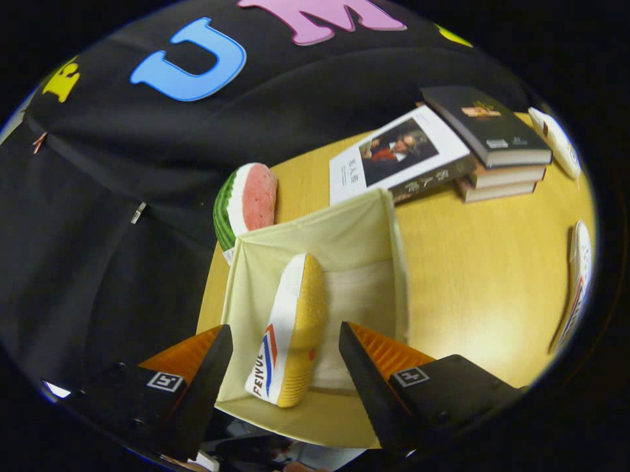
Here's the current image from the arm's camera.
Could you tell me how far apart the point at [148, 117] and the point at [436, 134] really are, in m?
0.798
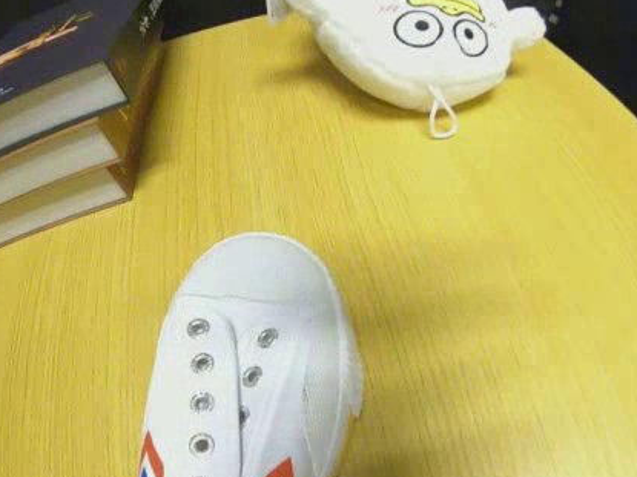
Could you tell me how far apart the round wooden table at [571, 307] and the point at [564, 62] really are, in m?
0.281
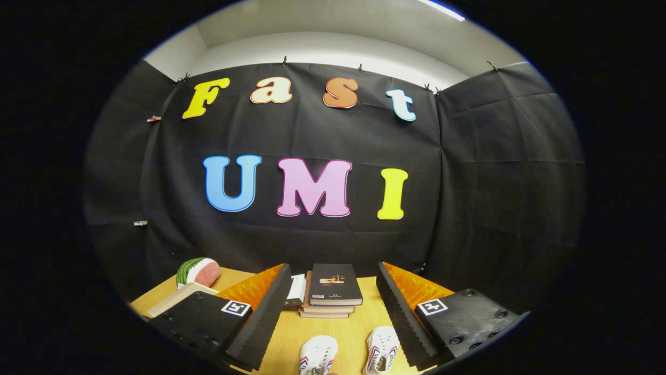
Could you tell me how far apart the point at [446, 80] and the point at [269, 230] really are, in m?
2.210
